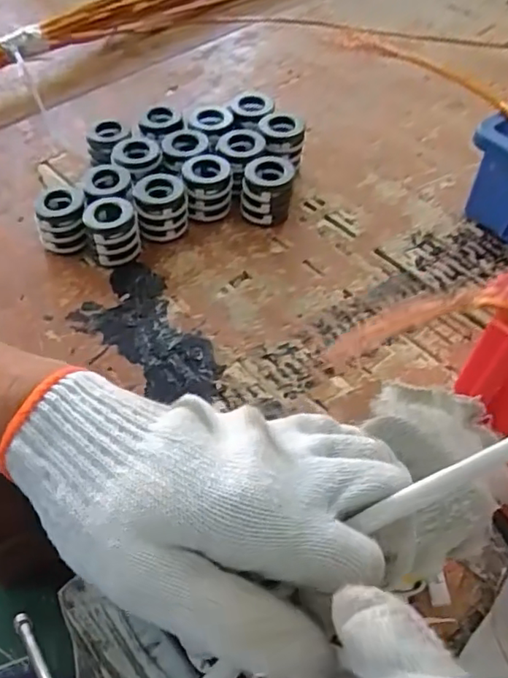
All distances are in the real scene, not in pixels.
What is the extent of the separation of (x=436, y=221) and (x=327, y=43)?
1.086ft

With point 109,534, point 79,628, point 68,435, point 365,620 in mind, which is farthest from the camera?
point 79,628

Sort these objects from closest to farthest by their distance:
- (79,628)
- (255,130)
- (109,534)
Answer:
(109,534)
(79,628)
(255,130)

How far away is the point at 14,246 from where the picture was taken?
59.1 centimetres

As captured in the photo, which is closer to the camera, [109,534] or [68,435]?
[109,534]

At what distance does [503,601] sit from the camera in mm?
364

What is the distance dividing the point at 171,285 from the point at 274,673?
41.9 centimetres

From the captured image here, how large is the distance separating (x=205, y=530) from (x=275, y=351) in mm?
334

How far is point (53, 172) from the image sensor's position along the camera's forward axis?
67.3cm

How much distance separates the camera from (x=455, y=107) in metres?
0.80

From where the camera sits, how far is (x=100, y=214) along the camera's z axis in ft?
1.82

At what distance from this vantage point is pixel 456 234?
2.081 ft

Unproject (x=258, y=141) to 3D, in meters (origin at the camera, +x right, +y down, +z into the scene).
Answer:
(-0.005, -0.183, 0.643)

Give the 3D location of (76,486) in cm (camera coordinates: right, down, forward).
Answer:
(-6.2, 5.2, 18.6)

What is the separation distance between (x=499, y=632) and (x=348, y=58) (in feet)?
2.33

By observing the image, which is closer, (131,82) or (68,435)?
(68,435)

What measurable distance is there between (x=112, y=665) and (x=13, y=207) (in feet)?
1.73

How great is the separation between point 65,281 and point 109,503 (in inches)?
16.06

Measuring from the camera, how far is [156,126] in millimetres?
654

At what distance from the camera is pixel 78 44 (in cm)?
84.9

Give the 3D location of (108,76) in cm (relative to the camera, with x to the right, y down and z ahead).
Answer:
(-20.3, -32.9, 84.1)

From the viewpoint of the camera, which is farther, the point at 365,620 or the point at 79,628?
the point at 79,628

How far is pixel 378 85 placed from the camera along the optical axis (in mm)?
836
